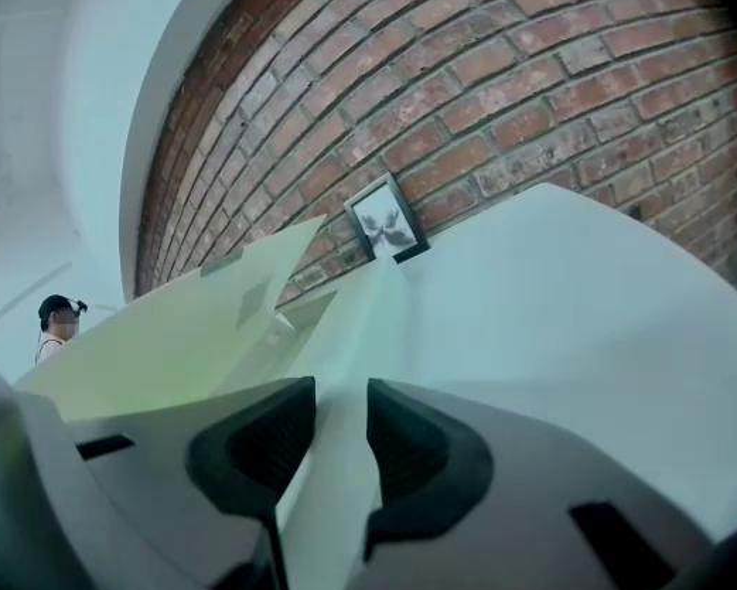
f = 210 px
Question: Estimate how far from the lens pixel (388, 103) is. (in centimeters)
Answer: Around 28.2cm.

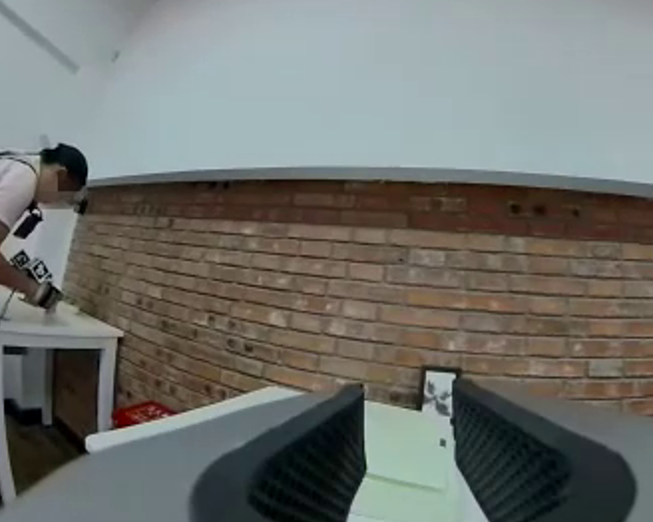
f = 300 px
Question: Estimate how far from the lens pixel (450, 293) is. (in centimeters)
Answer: Around 80.6cm.

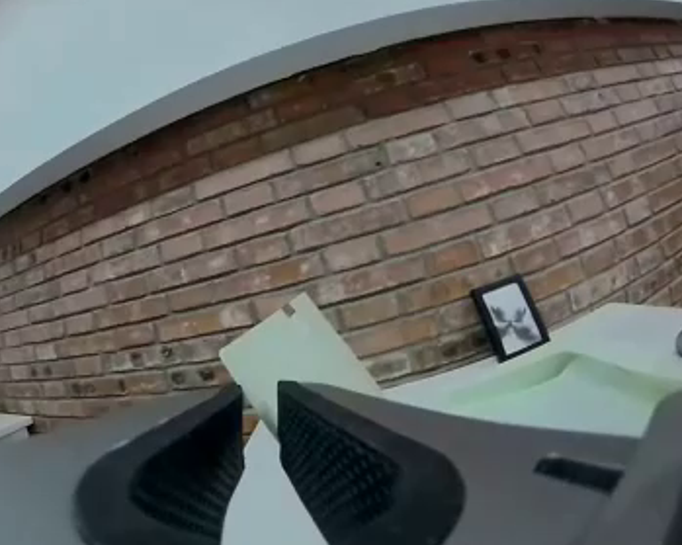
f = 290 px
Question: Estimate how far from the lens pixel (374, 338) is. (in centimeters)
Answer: Around 59.7cm.

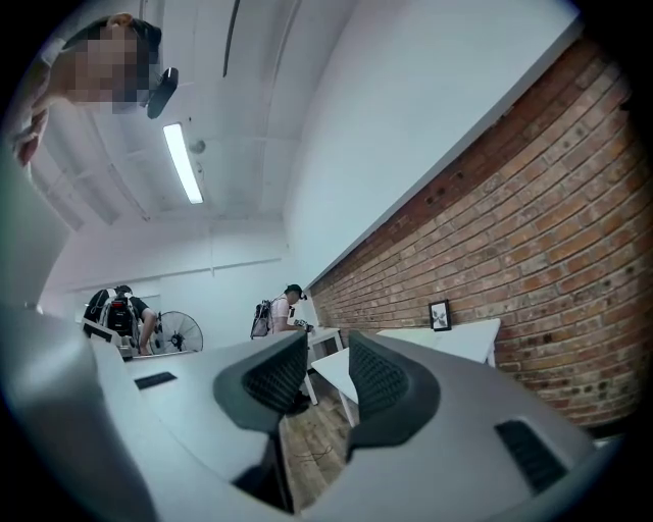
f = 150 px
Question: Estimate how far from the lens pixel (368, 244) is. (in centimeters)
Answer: Around 114.8cm.

